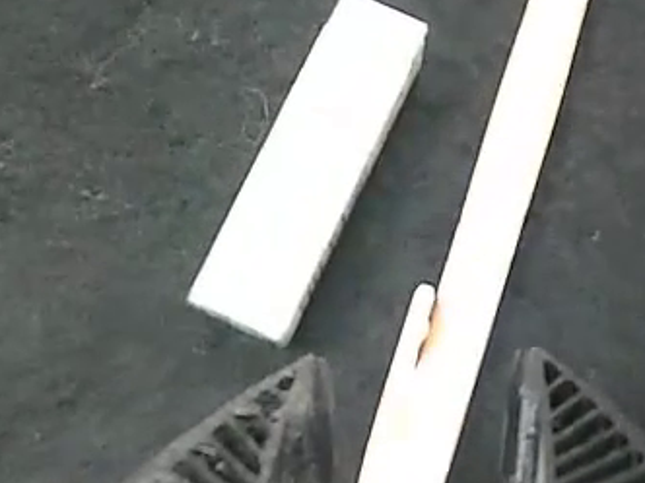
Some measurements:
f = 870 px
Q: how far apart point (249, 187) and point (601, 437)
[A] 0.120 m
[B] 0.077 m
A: [B] 0.077 m
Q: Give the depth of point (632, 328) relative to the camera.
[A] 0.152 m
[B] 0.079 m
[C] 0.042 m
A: [A] 0.152 m
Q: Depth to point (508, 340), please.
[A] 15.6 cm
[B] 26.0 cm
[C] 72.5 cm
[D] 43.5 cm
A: [A] 15.6 cm
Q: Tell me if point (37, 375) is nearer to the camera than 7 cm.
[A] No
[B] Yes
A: [A] No
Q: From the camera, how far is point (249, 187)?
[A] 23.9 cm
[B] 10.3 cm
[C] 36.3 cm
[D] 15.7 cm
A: [D] 15.7 cm
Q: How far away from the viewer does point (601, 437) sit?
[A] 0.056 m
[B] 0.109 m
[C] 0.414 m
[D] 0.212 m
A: [B] 0.109 m
